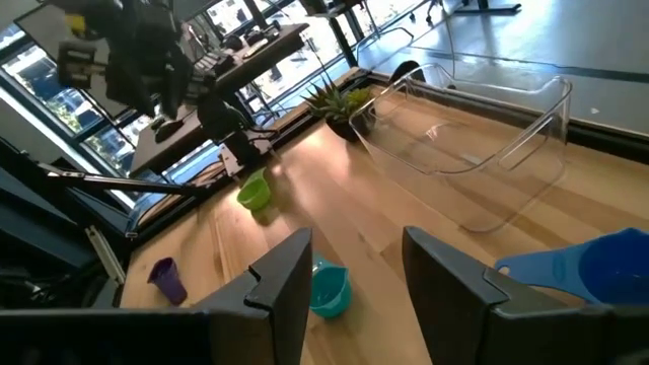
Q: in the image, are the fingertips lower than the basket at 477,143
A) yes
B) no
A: A
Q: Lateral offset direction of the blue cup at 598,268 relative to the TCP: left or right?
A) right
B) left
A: A
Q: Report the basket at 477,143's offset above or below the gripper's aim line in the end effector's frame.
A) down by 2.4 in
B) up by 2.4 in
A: A
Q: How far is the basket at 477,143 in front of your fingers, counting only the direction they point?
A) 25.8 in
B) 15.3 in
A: B
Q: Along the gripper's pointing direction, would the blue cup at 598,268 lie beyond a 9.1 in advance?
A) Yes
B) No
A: B
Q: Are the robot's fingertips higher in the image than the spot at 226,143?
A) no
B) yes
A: A
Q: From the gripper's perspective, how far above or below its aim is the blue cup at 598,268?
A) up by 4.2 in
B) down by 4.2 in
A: B
